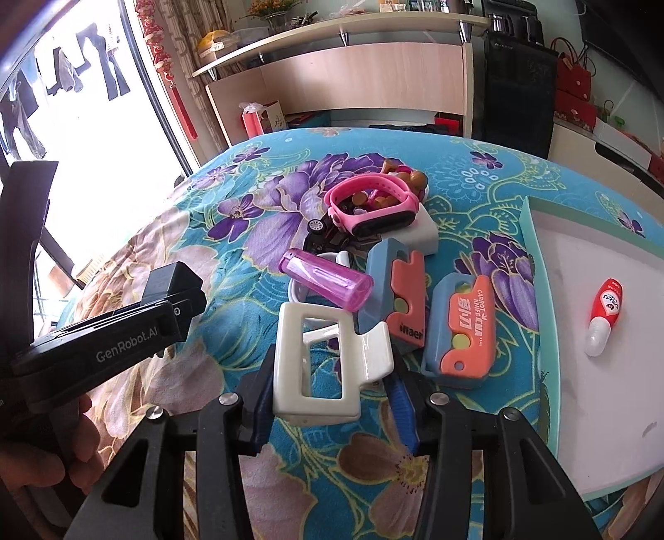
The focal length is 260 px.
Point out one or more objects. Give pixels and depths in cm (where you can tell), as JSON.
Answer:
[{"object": "white clip", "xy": [316, 366]}, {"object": "white tray", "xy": [540, 266], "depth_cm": 12.8}]

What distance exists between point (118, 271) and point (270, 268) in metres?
0.223

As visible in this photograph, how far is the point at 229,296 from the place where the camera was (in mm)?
193

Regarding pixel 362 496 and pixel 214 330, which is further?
pixel 214 330

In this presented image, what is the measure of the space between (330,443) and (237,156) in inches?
17.76

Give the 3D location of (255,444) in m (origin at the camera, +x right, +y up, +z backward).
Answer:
(-0.022, -0.046, -0.061)

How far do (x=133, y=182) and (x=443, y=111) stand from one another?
1907 mm

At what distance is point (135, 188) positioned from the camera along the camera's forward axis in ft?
4.016

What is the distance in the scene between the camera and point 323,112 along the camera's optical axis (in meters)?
1.398

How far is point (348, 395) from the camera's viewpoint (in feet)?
0.299

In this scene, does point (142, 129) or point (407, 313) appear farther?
point (142, 129)

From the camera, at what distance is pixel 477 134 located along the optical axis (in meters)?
0.964

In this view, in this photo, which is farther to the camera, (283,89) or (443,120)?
(283,89)

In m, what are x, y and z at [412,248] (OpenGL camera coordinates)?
(0.058, 0.027, -0.174)

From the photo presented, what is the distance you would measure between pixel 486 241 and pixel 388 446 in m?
0.173

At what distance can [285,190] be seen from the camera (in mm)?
277

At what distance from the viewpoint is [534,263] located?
14.3cm

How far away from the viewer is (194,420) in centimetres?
6.7
